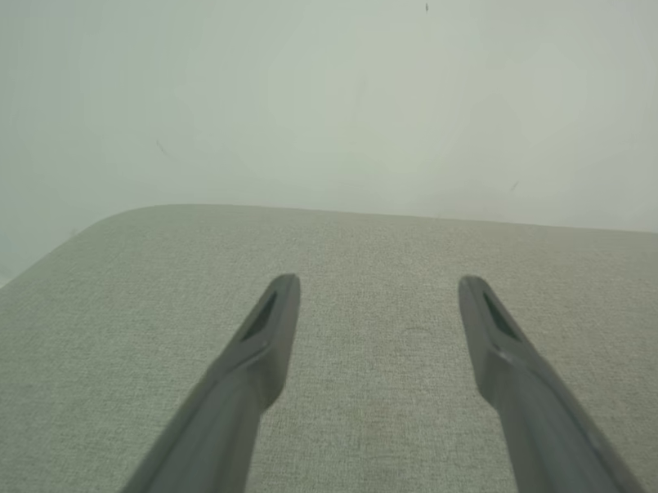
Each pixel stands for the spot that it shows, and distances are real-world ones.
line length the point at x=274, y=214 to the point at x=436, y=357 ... 29.6 centimeters.
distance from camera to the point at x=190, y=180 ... 70.5 centimeters.
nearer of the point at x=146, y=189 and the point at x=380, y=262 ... The point at x=380, y=262.
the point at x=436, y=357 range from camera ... 26.4 centimeters.
